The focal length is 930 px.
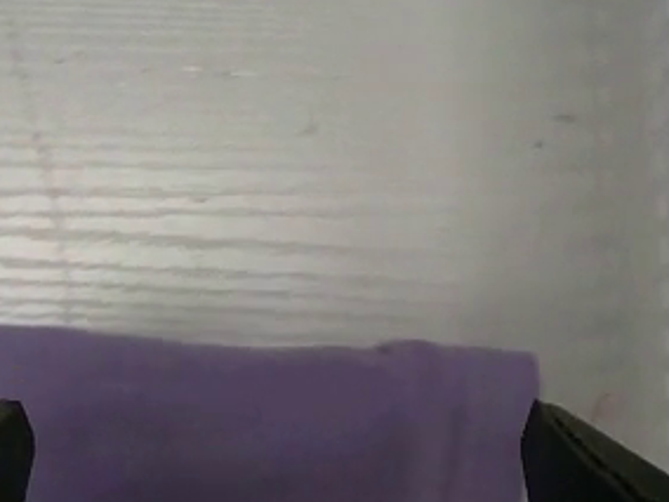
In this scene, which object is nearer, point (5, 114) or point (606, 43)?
point (5, 114)

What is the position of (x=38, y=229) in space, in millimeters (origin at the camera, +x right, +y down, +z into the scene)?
(-67, -5, 209)

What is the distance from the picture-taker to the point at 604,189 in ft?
0.779

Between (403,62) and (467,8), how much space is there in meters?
0.022

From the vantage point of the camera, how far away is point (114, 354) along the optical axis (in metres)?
0.209

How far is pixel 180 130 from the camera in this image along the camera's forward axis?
21.8cm

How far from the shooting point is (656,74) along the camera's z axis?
0.780ft

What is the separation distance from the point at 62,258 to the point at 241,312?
0.043 metres

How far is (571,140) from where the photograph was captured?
0.777ft

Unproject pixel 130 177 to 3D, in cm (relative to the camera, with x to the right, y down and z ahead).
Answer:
(-4.7, -1.7, 21.5)

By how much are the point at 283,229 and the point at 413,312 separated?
37 mm

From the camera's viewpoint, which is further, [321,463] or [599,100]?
[599,100]

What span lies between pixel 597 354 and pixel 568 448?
0.368 feet

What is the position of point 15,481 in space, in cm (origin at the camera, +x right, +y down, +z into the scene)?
(-5.0, 3.6, 14.1)

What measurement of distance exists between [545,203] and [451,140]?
2.9 centimetres

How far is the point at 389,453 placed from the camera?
0.723 feet

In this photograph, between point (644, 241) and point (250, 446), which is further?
point (644, 241)

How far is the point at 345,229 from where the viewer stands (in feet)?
0.733

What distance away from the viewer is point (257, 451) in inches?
8.44

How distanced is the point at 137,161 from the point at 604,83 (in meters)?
0.119

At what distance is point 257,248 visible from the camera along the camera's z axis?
0.219 meters
